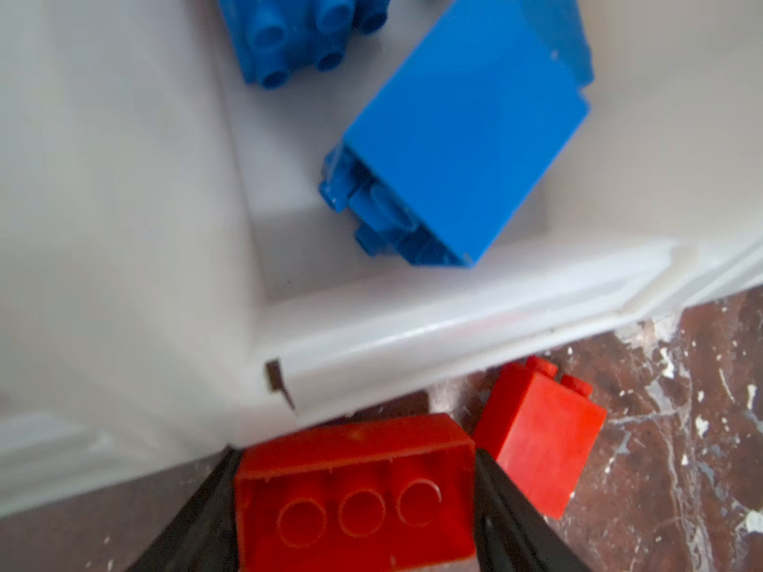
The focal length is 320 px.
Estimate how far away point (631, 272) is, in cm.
7.2
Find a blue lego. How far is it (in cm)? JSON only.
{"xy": [440, 159], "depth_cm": 5.7}
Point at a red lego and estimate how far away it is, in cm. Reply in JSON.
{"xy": [539, 427], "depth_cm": 10.3}
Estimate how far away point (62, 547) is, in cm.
9.5
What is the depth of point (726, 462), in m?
0.139
